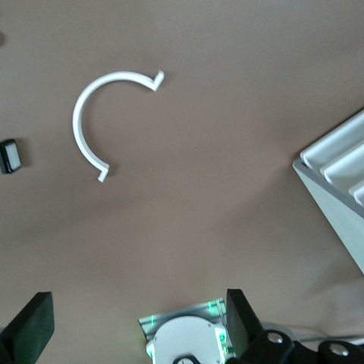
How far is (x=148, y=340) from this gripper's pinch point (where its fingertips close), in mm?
588

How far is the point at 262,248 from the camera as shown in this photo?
1.957ft

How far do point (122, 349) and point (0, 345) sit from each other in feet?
2.187

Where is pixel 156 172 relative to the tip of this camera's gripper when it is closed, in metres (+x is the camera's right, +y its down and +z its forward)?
(-0.022, -0.080, 0.345)

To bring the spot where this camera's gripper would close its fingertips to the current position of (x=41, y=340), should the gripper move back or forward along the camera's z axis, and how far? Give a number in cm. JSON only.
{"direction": "back", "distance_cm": 3.1}

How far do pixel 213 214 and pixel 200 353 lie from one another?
0.291 m

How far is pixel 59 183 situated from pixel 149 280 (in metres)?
0.268

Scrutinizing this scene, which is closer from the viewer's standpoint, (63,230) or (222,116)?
(222,116)

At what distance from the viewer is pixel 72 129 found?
1.515ft

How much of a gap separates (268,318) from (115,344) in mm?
354

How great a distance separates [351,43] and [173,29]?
0.272m

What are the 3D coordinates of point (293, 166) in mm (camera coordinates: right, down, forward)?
(188, -25, 511)

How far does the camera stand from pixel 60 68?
424 mm

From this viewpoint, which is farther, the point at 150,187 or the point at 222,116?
the point at 150,187

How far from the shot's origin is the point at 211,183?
20.80 inches

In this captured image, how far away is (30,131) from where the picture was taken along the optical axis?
0.454 metres

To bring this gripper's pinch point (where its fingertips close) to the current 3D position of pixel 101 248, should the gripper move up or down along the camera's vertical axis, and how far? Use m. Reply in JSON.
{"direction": "down", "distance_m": 0.064}

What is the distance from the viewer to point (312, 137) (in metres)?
0.516

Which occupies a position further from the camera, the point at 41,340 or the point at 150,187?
the point at 150,187

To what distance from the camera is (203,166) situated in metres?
0.513

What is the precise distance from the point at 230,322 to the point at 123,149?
383mm

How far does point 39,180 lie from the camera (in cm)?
48.7

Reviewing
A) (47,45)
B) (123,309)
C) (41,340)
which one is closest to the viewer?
(41,340)

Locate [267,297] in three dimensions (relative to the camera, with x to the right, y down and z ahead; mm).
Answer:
(185, 251, 650)

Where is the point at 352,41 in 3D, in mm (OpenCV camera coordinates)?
(256, -212, 463)

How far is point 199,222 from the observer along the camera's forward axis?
0.557 meters

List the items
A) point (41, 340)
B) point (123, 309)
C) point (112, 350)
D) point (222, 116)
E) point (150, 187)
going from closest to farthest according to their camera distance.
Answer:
1. point (41, 340)
2. point (222, 116)
3. point (150, 187)
4. point (123, 309)
5. point (112, 350)
